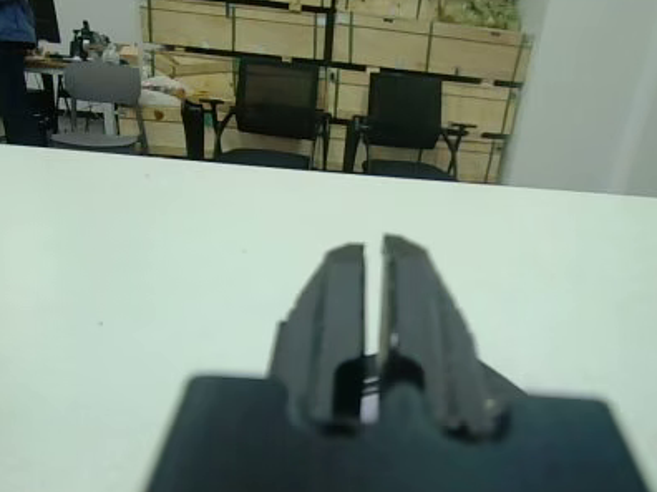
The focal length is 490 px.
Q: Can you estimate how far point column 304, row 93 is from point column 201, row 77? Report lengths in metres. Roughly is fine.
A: 0.70
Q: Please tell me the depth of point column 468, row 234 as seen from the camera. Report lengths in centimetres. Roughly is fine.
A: 46
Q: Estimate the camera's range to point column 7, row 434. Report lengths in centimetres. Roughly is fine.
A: 18
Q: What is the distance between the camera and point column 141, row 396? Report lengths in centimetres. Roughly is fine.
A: 20
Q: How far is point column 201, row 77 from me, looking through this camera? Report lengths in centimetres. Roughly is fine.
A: 316
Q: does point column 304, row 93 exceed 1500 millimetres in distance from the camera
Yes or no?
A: Yes
